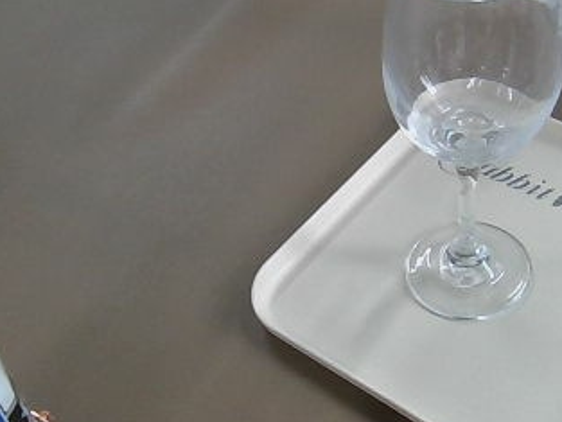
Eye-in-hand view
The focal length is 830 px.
<question>I want to know how far the point at (526, 266) is from the camera. Answer in cm.</question>
<answer>45.7 centimeters</answer>
<question>Is the point at (415, 315) nearer to the camera than the point at (191, 60), or the other way round?</question>
<answer>The point at (415, 315)</answer>
<question>Looking from the camera, how much further away is the point at (79, 155) than the point at (345, 304) in cm?</question>
<answer>12.5 centimeters</answer>
